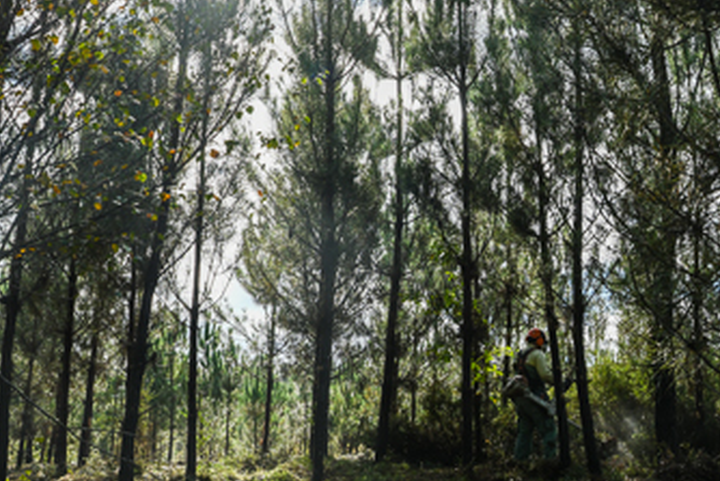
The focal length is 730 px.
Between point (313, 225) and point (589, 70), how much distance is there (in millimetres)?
8079

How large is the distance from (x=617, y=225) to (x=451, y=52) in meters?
7.60

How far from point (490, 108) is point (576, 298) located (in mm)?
3160

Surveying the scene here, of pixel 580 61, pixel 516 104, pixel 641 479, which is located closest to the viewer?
pixel 580 61

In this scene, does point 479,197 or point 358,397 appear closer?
point 479,197

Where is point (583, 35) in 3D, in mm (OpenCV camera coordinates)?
(1562, -1425, 4931)

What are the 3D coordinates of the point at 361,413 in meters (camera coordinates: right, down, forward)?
(0.12, 4.82, 20.49)

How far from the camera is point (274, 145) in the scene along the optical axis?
560 centimetres

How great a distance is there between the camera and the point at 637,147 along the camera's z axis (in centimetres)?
459

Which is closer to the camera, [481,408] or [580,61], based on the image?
[580,61]

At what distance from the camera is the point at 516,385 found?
33.2 feet

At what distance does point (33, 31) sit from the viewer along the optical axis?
4464mm

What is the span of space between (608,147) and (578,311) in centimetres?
516

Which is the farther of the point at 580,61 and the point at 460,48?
the point at 460,48

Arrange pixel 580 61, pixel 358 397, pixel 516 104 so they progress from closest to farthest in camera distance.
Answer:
1. pixel 580 61
2. pixel 516 104
3. pixel 358 397

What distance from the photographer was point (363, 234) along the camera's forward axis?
14482 mm

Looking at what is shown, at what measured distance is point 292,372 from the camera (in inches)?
749

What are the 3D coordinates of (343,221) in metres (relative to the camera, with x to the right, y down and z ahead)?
(-0.22, -0.33, 12.65)

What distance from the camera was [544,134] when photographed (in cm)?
1029

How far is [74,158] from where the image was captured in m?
4.50

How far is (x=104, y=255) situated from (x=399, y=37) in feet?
28.9

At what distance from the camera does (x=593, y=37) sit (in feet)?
15.7

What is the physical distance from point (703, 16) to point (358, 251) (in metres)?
10.7
